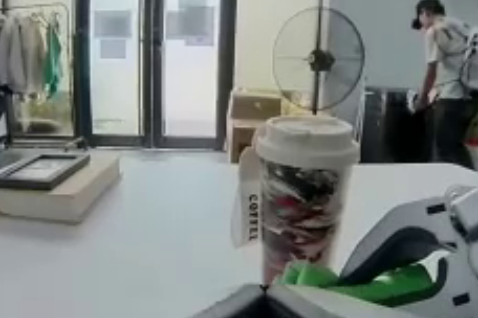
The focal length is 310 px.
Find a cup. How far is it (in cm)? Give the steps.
Location: (309, 153)
Edge pixels: (261, 201), (344, 194)
Span in pixels = √((344 − 261)² + (201 − 194)²) = 83 px
Physical span ≈ 7.0 cm
Depth = focal length × physical span / span in pixels = 310 × 7.0 / 83 = 26.1 cm
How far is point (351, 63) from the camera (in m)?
2.968
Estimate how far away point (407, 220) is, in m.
0.228
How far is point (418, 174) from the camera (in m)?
0.757
